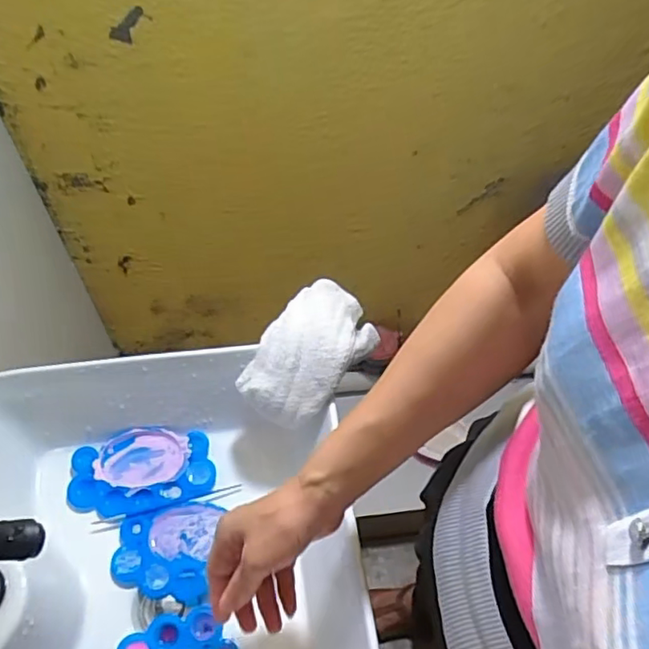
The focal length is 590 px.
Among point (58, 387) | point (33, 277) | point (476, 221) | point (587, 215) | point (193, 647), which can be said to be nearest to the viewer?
point (587, 215)

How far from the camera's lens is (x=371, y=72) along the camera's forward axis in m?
0.83

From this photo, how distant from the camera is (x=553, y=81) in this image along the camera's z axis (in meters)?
0.91

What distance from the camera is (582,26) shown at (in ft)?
2.79

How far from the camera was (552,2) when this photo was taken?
815 millimetres

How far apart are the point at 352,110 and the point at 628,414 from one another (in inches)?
27.97

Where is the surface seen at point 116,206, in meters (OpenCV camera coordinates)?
(-0.329, -0.186, 0.938)

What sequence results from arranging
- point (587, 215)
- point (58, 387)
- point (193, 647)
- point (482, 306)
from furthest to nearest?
point (58, 387), point (193, 647), point (482, 306), point (587, 215)

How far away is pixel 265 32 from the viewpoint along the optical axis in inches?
30.92

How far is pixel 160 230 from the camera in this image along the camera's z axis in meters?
0.99

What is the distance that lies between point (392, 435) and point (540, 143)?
2.416 ft

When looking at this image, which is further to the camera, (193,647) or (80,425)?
(80,425)

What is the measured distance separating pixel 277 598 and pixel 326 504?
120 mm

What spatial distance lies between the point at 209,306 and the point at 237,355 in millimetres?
563

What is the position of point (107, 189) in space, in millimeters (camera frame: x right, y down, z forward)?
(-333, -206, 910)

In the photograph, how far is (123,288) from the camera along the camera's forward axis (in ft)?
3.56

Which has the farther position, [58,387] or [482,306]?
[58,387]

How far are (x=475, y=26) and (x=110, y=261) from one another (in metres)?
0.68

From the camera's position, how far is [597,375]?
0.911 ft

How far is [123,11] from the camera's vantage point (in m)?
0.72

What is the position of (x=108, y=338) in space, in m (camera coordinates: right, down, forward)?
(-0.431, 0.027, 1.171)

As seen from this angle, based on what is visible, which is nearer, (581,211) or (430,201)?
(581,211)

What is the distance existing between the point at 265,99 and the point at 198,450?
0.50 meters
